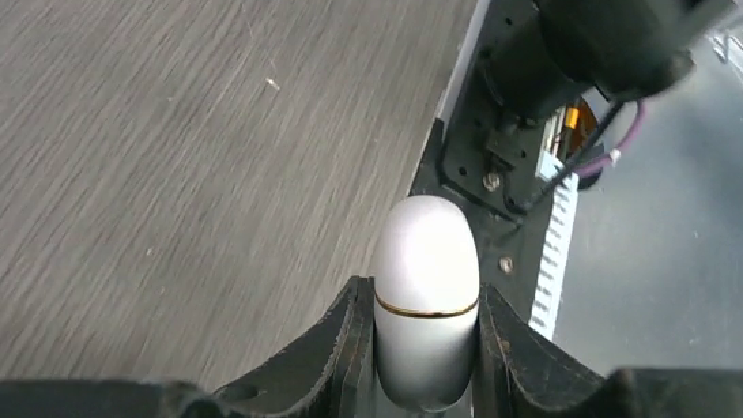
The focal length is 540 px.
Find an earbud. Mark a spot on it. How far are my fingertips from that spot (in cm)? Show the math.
Where the fingertips would meet: at (424, 290), depth: about 14.9 cm
Earbud: at (427, 283), depth: about 10.9 cm
Ahead = object depth - fingertip depth = 10.9 - 14.9 = -4.0 cm
Right of the fingertips: about 0.2 cm
Down from the fingertips: about -0.6 cm
Distance = sqrt(ahead^2 + right^2 + down^2) = sqrt((-4.0)^2 + 0.2^2 + (-0.6)^2) = 4.0 cm
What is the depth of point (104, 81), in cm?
24.1
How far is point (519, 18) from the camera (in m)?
0.404
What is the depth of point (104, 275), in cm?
22.2
